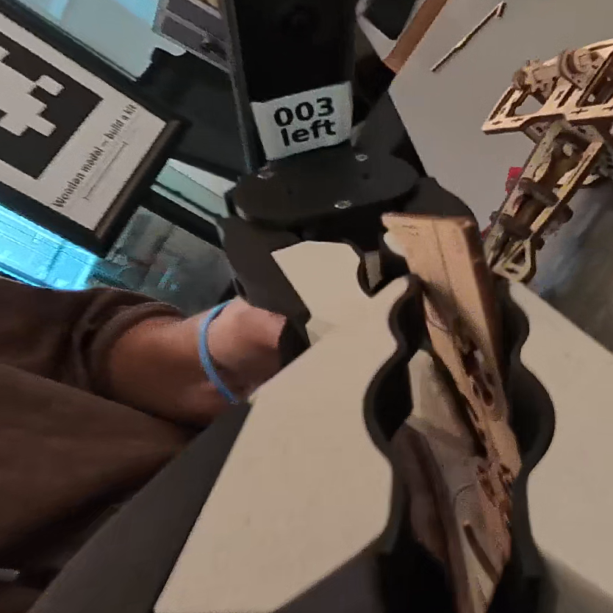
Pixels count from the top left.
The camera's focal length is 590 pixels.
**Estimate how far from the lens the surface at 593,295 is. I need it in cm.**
22.9 centimetres

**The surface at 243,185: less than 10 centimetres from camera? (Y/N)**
N

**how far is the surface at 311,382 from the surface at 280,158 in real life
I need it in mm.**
181 millimetres

